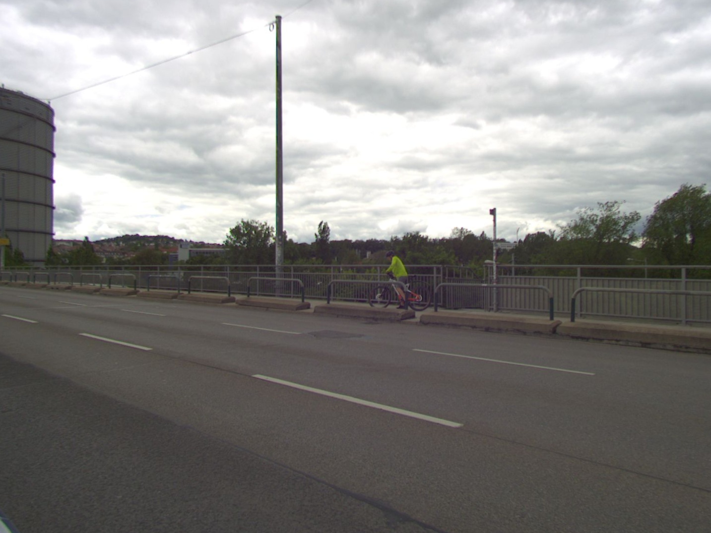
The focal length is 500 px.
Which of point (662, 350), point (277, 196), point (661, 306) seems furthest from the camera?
point (277, 196)

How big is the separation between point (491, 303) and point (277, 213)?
10633 millimetres

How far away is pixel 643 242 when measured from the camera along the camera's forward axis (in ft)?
169

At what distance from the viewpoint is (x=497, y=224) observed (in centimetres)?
1396

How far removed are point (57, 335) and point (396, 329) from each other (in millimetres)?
7010

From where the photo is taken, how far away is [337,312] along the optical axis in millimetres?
14072

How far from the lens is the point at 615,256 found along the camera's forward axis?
5100 centimetres

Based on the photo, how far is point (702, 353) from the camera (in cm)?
826

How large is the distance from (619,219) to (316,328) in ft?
160

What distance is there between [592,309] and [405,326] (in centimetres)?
476

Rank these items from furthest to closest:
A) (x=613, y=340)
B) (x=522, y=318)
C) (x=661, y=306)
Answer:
(x=522, y=318) → (x=661, y=306) → (x=613, y=340)

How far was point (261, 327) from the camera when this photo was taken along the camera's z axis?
11.8 m

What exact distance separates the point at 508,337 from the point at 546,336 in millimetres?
769

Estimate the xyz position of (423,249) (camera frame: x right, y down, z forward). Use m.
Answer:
(4.43, -1.10, 32.07)

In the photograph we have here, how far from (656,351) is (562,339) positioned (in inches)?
67.7

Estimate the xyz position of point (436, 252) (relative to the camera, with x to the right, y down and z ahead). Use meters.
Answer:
(5.69, -0.95, 34.36)

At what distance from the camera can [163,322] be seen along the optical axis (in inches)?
498

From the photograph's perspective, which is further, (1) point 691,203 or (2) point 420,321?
(1) point 691,203

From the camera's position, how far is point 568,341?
9.64 m

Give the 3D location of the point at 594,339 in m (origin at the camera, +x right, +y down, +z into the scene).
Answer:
(4.60, 1.36, 9.46)

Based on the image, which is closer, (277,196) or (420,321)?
(420,321)

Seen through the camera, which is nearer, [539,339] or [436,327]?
[539,339]

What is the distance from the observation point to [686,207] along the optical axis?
52.8 metres
